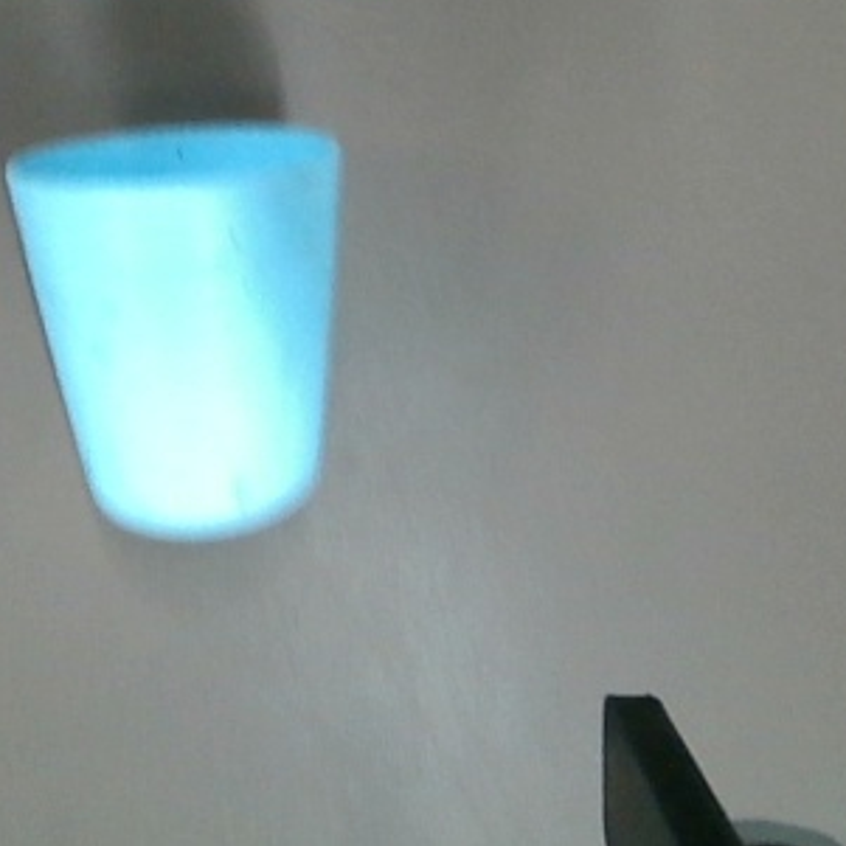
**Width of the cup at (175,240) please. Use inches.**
2.5 inches

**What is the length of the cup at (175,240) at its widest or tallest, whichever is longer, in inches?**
4.0 inches

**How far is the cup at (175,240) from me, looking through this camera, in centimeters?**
22.0 centimeters

